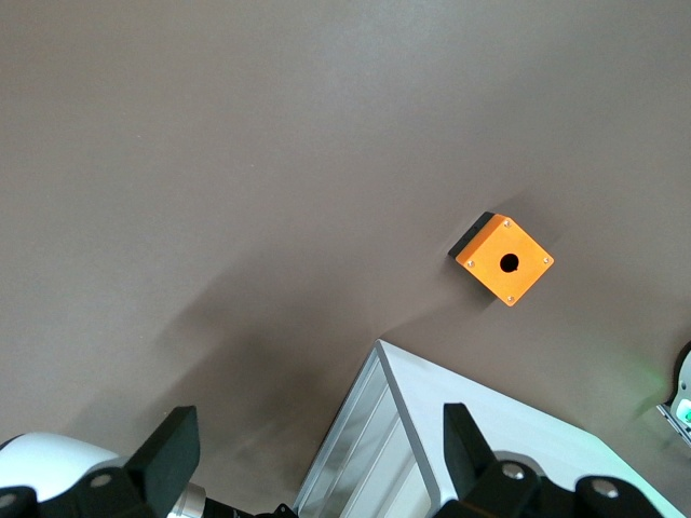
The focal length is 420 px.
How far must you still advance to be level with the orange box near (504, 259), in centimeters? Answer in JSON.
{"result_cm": 31}
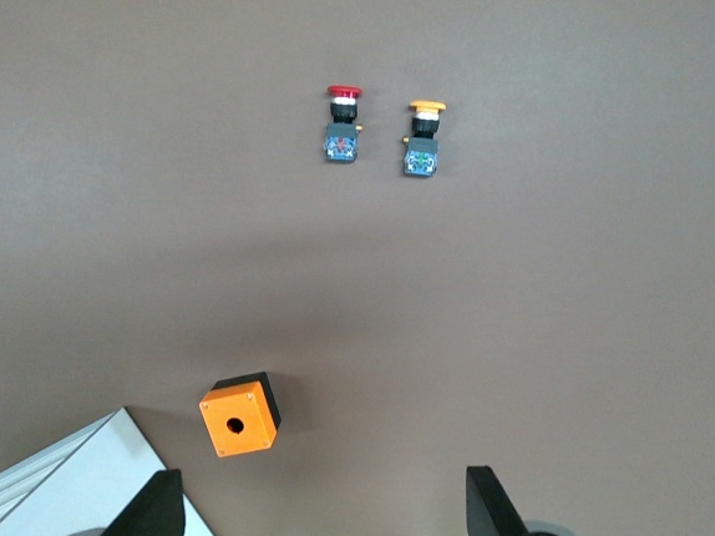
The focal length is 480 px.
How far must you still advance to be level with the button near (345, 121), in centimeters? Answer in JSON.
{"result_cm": 39}
